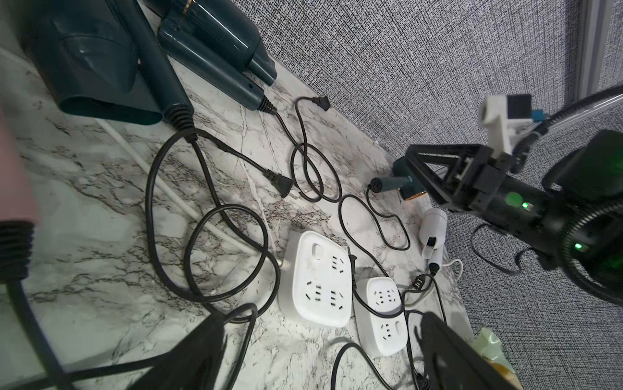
How far is the spot at pixel <364, 323> from me, looking through this camera?
=> 29.8 cm.
Camera-to-spot at pixel <494, 319> range?
=> 65.9 cm.
Need to know if the spot at pixel <240, 126> is further from the camera than the spot at pixel <315, 291>. True or false?
=> True.
Which of the spot at pixel <231, 117> and the spot at pixel <414, 244> is at the front, depth-wise?
=> The spot at pixel <231, 117>.
What's the camera depth reading for the spot at pixel <274, 108>?
=> 32.1 cm.
